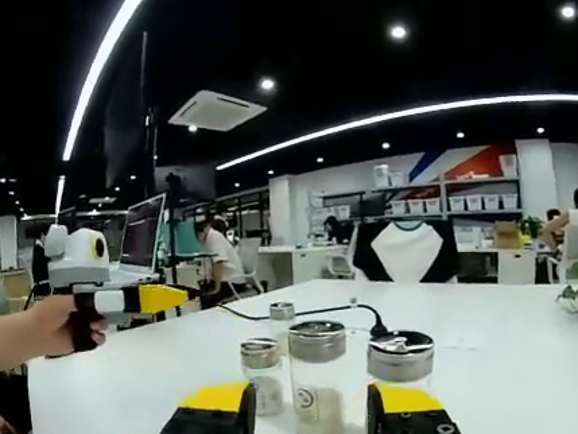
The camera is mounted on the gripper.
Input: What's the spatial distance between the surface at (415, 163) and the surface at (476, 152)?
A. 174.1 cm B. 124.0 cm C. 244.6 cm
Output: B
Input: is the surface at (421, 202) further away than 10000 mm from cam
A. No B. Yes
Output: A
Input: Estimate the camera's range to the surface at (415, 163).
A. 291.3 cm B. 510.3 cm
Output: B
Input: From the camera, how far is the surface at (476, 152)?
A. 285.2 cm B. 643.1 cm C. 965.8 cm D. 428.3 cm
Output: D
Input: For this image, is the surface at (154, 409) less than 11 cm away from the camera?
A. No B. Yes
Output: A
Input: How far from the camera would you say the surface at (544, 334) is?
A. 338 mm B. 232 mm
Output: A
